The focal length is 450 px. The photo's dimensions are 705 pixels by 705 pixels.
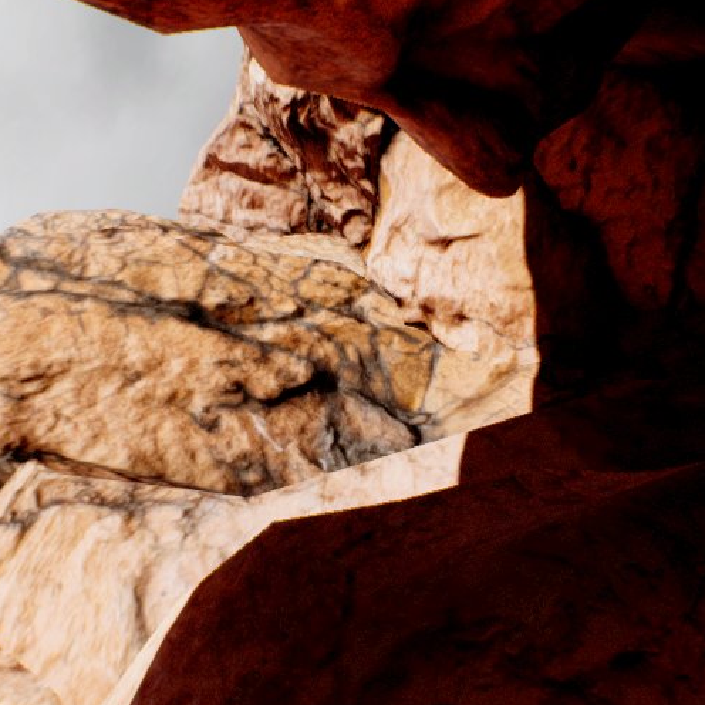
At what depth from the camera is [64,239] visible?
1752 centimetres

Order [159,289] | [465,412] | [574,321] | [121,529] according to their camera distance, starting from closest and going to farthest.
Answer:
[121,529] → [574,321] → [465,412] → [159,289]

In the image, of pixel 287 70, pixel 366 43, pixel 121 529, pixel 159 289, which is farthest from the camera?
pixel 159 289

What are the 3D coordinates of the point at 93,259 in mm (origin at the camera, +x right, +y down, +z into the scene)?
(-9622, -3443, 17002)

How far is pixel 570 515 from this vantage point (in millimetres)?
1617

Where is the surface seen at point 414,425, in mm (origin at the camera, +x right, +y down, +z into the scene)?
(2259, 2683, 16563)

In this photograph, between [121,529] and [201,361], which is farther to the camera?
[201,361]

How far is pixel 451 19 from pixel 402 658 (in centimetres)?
580

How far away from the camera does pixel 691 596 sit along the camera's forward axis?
135 centimetres

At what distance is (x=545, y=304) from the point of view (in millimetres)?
14996

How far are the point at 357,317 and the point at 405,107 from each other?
12.0 m

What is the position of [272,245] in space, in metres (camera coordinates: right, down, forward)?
(-5.22, -6.96, 29.68)

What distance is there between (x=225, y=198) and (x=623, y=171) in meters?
30.6

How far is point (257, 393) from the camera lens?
604 inches

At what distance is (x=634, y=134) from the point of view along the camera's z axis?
477 inches

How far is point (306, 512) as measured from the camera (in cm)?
763

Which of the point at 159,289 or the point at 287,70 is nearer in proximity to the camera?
the point at 287,70

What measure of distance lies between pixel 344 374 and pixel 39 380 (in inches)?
379

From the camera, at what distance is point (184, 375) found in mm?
14921

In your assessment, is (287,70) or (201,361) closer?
(287,70)

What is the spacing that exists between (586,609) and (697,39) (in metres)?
12.9

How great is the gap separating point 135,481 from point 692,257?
1560cm

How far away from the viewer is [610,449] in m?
4.88
